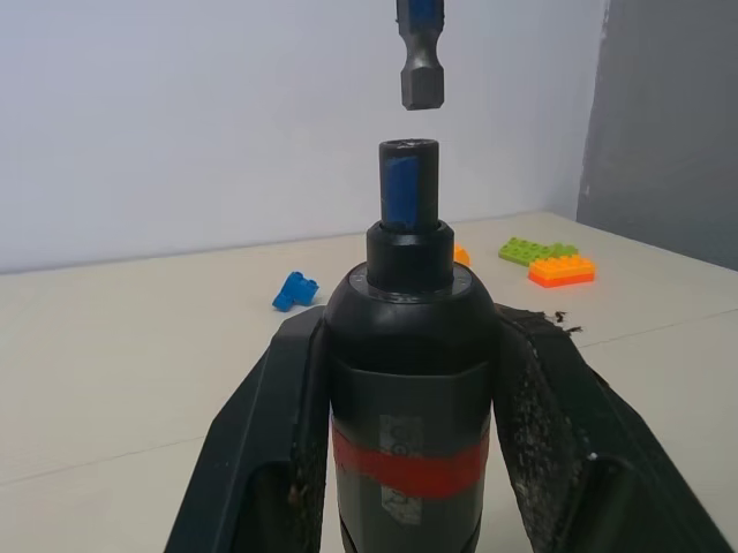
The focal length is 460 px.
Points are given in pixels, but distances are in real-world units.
What is the Euclidean distance between the point at x=370, y=432 and the point at x=302, y=362?
Estimated: 2.2 centimetres.
Distance from the point at x=547, y=221 to the point at x=609, y=72?
28.7 centimetres
Next, the distance between the point at x=108, y=460 and the point at x=543, y=413.
approx 30.3 centimetres
what is distance of the point at x=543, y=413 to the camera
6.6 centimetres, roughly.
ok so the point at x=370, y=432 and the point at x=609, y=72, which one is further away from the camera in this shot
It's the point at x=609, y=72.
Can you see whether the point at x=108, y=460 or the point at x=302, y=362 is farther from the camera?
The point at x=108, y=460 is further.
Compared with the point at x=549, y=349, is the point at x=547, y=221 closer to the camera? True or false?
false
